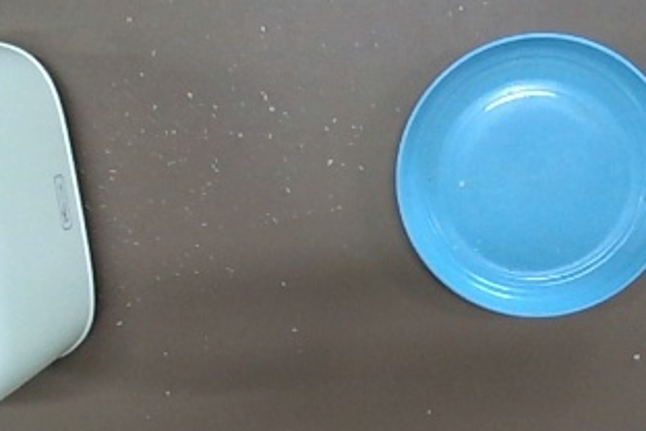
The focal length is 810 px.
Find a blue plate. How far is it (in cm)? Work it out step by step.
Pixel: (543, 152)
Edge pixels: (438, 277), (640, 74)
Size in the image = sqrt((640 - 438)**2 + (277 - 74)**2) = 286 px
Physical size ~ 19.7 cm
Depth = focal length * physical size / size in the image = 810 * 19.7 / 286 = 55.8 cm
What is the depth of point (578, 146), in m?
0.567
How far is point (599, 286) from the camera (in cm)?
57.0
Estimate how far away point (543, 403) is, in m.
0.605
